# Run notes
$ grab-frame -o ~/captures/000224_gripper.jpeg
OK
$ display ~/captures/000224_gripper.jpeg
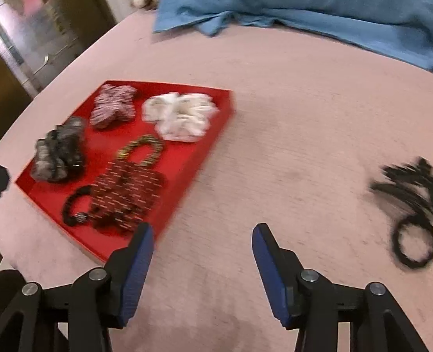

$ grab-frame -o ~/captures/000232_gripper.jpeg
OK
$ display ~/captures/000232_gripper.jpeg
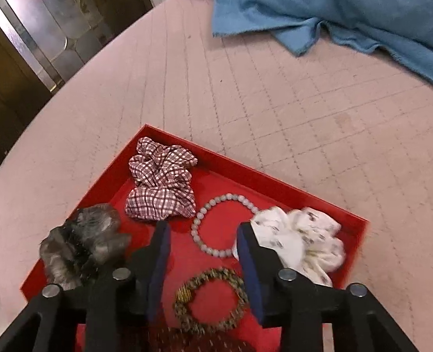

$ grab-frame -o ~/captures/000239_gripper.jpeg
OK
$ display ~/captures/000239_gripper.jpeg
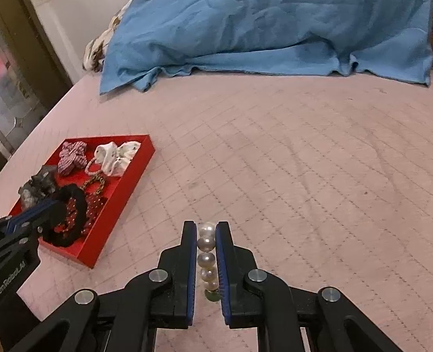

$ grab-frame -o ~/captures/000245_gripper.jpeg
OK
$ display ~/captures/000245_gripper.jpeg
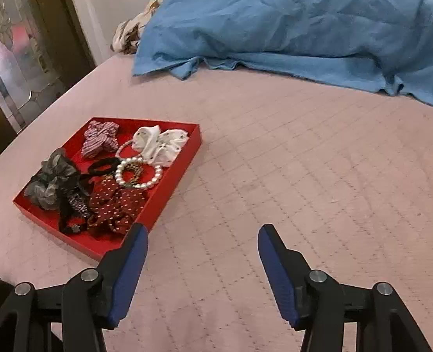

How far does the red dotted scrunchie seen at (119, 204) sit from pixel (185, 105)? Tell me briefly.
About 0.273 metres.
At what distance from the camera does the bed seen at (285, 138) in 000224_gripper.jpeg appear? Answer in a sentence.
It's roughly 0.266 metres from the lens.
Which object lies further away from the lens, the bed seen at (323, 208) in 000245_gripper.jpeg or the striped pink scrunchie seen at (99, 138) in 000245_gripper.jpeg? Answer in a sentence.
The striped pink scrunchie is the farther one.
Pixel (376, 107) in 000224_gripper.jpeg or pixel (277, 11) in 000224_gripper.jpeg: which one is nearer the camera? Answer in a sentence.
That would be pixel (376, 107) in 000224_gripper.jpeg.
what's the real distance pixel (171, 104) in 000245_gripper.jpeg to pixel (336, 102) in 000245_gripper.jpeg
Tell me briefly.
Roughly 0.340 metres.
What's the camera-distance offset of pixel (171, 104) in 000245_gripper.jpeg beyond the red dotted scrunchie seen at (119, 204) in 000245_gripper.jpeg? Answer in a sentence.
I'd say 0.209 metres.
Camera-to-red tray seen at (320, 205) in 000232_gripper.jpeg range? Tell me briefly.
About 0.174 metres.
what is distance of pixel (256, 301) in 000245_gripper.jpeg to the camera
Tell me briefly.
Estimated at 0.202 metres.
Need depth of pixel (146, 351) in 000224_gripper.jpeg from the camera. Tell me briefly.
Depth: 0.159 metres.
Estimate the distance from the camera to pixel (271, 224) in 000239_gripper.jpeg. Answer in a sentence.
That's 0.274 metres.
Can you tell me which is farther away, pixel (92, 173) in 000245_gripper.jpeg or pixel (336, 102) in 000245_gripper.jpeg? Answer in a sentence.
That would be pixel (336, 102) in 000245_gripper.jpeg.
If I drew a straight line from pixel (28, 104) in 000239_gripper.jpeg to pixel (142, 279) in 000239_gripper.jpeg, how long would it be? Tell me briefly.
Estimated: 1.289 metres.
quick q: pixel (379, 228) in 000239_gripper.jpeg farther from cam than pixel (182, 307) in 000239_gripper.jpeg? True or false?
true
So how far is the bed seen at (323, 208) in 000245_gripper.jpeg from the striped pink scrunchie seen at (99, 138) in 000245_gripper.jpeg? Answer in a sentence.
The distance is about 0.353 metres.
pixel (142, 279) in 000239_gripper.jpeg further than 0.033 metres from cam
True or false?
true
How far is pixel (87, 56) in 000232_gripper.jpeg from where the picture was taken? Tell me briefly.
Maybe 0.753 metres.
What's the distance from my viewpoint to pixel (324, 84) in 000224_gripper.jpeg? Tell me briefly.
0.306 metres from the camera.
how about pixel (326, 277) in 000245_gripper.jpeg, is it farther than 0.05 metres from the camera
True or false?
true
